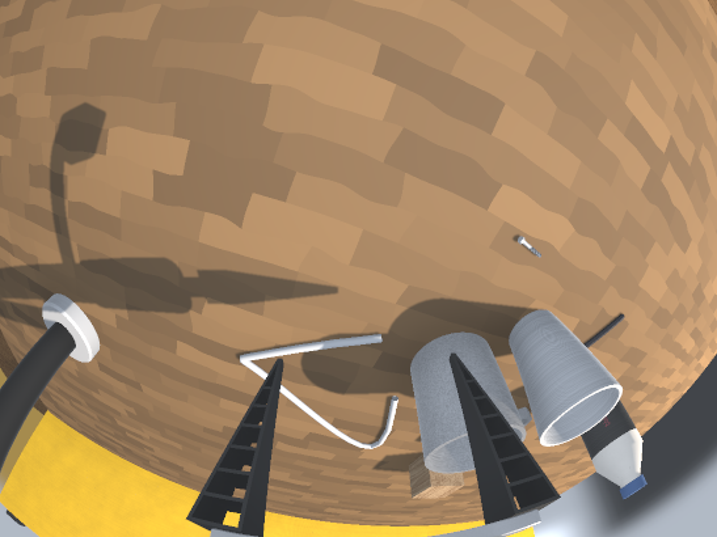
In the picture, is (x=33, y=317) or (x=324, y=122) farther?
(x=33, y=317)

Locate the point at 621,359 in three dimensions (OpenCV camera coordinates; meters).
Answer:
(0.341, 0.111, 0.254)

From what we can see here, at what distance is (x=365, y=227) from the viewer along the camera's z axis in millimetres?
177

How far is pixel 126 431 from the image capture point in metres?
0.345

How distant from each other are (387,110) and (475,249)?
104 mm

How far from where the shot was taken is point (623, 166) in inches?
5.86

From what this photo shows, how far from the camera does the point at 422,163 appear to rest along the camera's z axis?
0.158 metres

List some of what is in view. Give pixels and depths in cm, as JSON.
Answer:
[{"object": "nut", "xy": [524, 415], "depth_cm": 27.0}, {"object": "hex key", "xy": [604, 330], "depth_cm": 22.1}, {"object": "block", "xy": [431, 481], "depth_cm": 28.0}, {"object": "cup", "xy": [560, 379], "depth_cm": 14.7}, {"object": "bottle", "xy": [614, 448], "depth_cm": 17.3}, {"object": "mug", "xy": [445, 401], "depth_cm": 17.2}]

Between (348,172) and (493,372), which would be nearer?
(348,172)

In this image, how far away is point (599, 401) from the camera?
5.94 inches

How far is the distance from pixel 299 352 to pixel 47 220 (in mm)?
281

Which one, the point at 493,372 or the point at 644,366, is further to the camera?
the point at 644,366

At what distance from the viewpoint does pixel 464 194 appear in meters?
0.166

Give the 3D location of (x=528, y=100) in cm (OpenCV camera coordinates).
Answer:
(10.4, -10.2, 13.6)

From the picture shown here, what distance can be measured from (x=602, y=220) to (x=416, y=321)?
17.2cm

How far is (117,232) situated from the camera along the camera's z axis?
6.78 inches

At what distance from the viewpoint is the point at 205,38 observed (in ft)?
0.380

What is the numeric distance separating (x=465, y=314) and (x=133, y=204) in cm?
26.1
